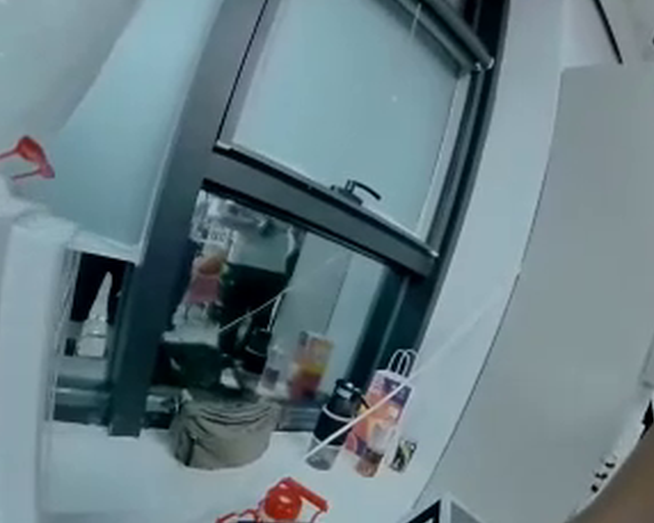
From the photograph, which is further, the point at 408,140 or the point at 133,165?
the point at 408,140

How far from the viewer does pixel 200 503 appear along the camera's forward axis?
535 millimetres

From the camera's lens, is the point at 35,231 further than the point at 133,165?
No

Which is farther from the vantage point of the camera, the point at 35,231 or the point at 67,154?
the point at 67,154

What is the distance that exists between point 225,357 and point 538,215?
1126 millimetres

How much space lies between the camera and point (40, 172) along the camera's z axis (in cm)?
23.3

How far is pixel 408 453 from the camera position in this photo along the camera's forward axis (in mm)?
986

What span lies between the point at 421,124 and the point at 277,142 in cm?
59.0

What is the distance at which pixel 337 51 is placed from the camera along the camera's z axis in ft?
3.275

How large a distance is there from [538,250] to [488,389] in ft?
1.499

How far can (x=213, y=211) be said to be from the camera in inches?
35.46

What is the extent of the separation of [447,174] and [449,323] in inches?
21.29

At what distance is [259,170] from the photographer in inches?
32.52

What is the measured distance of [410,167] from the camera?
123.2 centimetres

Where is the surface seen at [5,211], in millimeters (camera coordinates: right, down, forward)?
(-152, -35, 128)

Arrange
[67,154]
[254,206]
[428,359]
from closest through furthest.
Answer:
[67,154], [254,206], [428,359]

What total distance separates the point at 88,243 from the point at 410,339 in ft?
3.565

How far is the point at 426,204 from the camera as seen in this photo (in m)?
1.302

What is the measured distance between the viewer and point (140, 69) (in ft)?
2.231

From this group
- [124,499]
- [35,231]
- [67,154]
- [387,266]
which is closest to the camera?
[35,231]

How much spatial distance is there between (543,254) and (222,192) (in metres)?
0.940

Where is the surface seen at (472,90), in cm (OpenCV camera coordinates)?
(56.4, -67.2, 132.6)

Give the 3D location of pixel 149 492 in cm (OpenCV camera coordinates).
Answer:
(-33.5, 43.7, 50.5)
